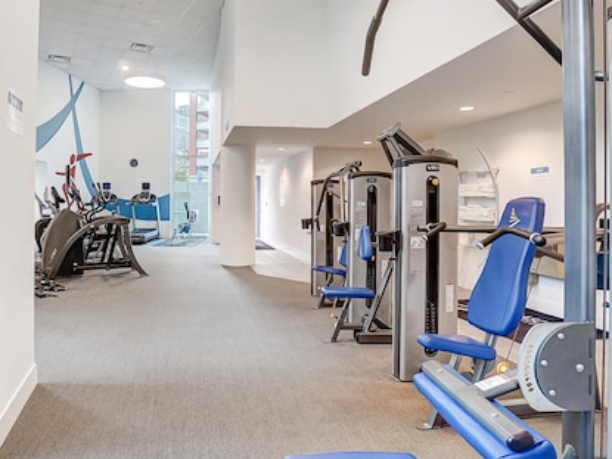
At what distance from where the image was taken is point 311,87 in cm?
633

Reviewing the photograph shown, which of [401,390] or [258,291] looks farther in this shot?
[258,291]

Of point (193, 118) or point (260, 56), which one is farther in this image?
point (193, 118)

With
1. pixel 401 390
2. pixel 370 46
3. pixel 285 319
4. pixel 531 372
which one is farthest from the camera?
pixel 285 319

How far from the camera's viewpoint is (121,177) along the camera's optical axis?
532 inches

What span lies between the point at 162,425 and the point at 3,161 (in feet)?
5.13

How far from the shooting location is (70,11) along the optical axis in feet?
23.8

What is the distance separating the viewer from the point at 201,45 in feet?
30.7

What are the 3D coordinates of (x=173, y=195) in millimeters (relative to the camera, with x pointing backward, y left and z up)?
(-14452, 4459, 1133)

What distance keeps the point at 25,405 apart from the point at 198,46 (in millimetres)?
8652

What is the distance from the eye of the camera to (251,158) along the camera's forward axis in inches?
334

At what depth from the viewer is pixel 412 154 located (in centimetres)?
327

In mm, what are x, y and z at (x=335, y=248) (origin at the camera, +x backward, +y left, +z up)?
(-6068, -365, -254)

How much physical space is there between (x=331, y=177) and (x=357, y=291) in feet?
6.49

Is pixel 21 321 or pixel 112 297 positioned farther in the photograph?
pixel 112 297

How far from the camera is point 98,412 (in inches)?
93.8

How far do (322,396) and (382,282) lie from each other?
1.19 metres

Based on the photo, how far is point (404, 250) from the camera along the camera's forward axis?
3.16m

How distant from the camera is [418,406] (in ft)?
9.04

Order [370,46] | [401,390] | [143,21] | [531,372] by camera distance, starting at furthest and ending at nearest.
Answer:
[143,21] → [401,390] → [370,46] → [531,372]

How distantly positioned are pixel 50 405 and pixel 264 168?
511 inches

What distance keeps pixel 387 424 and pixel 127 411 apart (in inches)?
56.6

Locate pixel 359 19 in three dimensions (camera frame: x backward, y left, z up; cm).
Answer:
(-517, -58, 238)
